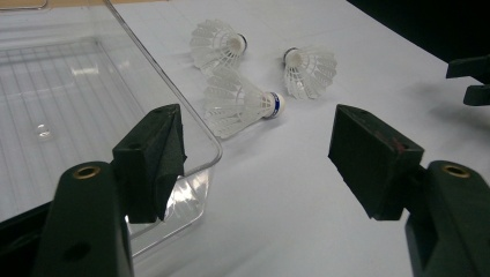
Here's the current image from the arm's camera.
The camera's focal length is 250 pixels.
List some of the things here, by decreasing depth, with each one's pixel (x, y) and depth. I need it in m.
1. white shuttlecock: [310, 70], 0.309 m
2. white shuttlecock: [214, 44], 0.304 m
3. clear plastic tray: [75, 80], 0.241 m

